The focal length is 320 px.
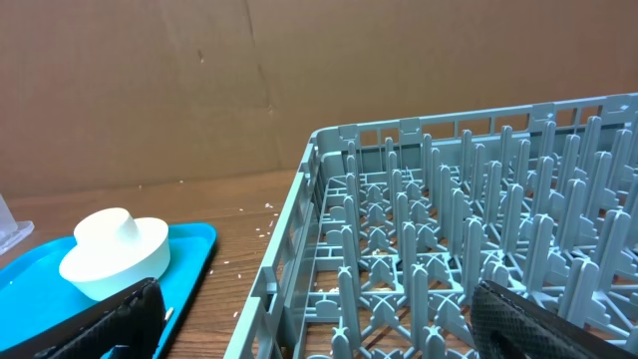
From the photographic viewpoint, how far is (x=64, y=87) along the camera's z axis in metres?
0.611

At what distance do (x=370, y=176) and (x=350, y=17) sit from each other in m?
0.258

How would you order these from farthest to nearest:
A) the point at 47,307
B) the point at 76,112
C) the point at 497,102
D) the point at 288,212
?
the point at 76,112, the point at 497,102, the point at 47,307, the point at 288,212

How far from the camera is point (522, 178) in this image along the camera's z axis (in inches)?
16.65

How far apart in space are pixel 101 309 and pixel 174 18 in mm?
583

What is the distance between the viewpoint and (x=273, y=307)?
0.234 m

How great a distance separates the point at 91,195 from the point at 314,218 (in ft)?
1.825

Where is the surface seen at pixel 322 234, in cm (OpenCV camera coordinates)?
(0.8, 7.5, 42.7)

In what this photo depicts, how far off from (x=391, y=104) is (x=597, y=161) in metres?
0.313

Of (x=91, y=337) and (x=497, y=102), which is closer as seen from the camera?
(x=91, y=337)

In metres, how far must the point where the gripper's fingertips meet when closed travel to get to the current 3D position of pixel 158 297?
0.046

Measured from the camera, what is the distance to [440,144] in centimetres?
49.6

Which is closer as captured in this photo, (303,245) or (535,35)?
(303,245)

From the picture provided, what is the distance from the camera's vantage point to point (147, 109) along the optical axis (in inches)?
24.32

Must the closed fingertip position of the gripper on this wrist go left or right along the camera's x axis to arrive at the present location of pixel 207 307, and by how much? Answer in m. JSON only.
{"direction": "left", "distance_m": 0.116}

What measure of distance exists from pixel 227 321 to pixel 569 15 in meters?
0.650

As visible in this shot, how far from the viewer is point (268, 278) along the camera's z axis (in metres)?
0.237

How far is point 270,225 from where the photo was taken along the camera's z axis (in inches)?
18.57

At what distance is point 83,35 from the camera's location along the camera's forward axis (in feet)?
1.846

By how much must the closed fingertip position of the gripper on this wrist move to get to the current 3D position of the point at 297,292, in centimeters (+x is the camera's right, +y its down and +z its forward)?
(-1.7, 6.8, 19.6)

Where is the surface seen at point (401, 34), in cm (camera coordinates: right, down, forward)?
(13.9, -23.5, 52.7)

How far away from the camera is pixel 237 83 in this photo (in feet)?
1.903

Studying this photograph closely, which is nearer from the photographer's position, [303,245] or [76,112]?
[303,245]

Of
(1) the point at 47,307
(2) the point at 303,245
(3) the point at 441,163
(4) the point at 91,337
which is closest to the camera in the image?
(4) the point at 91,337

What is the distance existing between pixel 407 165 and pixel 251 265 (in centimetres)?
28.3

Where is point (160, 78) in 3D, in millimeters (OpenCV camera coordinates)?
(-283, -182, 587)

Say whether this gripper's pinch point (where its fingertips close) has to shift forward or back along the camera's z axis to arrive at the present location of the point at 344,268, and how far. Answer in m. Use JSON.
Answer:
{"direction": "forward", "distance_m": 0.141}
